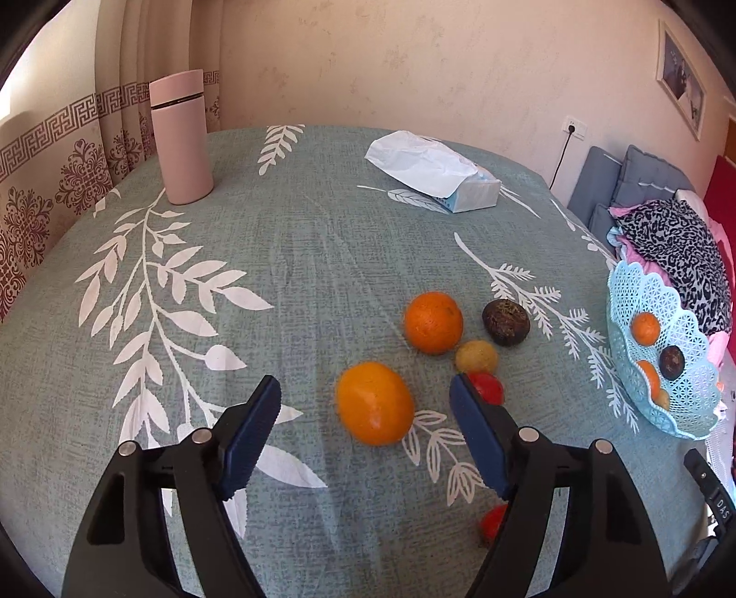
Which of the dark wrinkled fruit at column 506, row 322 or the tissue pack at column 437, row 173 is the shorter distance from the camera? The dark wrinkled fruit
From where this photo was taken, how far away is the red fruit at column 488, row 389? Approximately 142 millimeters
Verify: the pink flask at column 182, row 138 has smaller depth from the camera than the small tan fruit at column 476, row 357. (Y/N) N
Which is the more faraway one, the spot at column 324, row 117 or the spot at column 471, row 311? The spot at column 324, row 117
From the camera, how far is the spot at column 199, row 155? Approximately 252 millimeters
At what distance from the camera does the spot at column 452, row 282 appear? Approximately 230 millimeters
